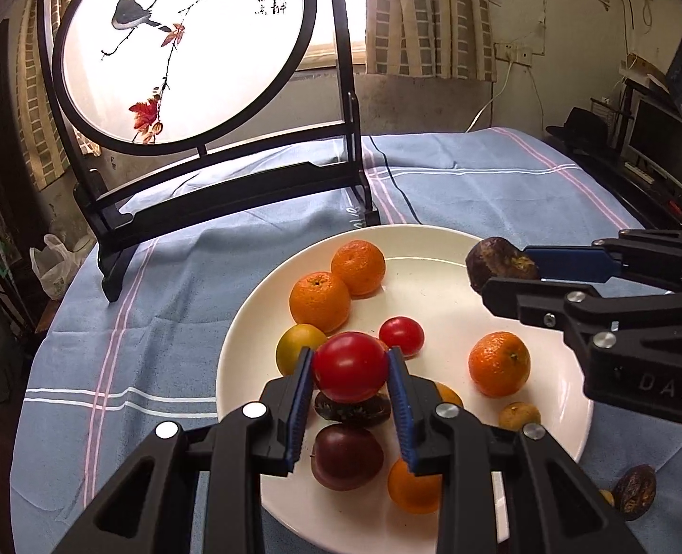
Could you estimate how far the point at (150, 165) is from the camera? Around 34.9 in
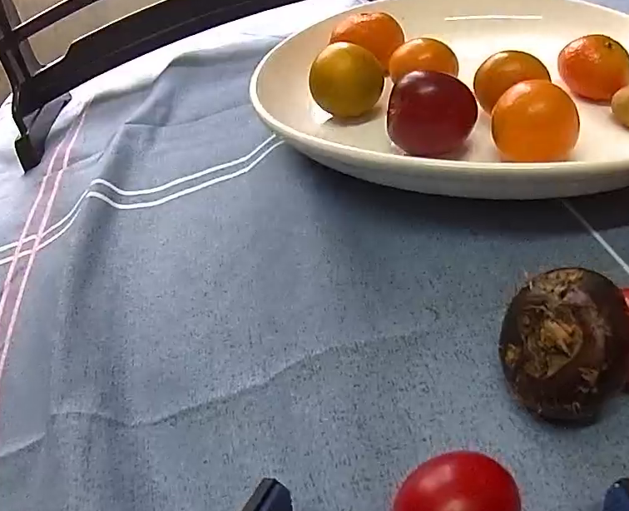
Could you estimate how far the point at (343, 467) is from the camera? Around 5.2 in
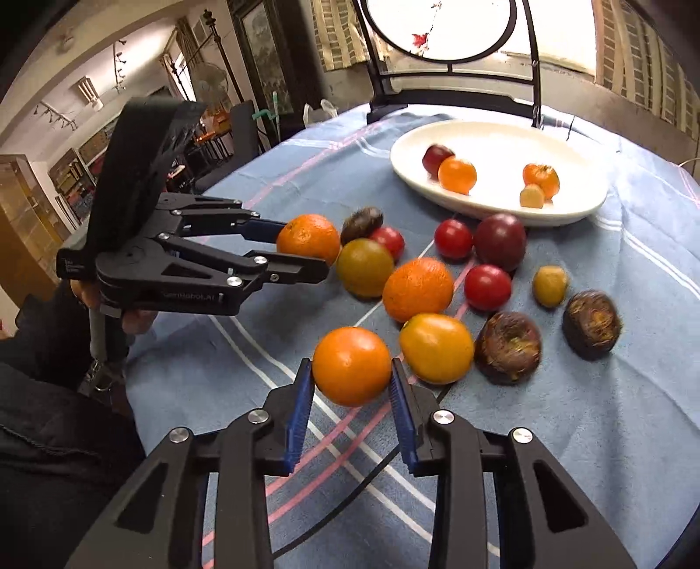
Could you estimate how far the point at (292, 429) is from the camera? Around 3.0 in
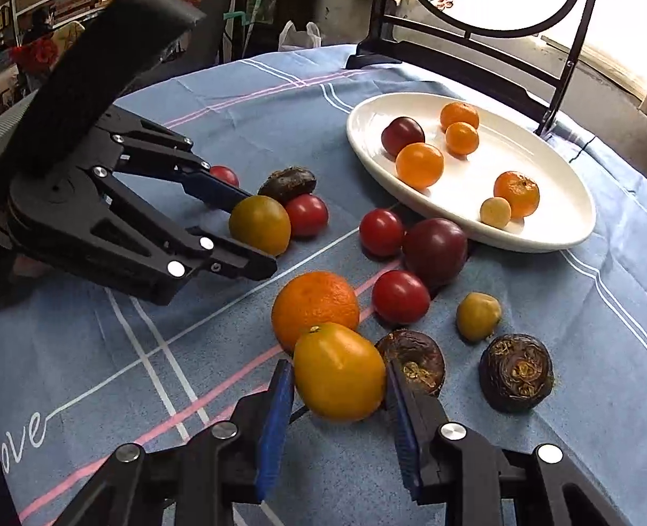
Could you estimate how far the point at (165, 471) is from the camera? Around 2.4 in
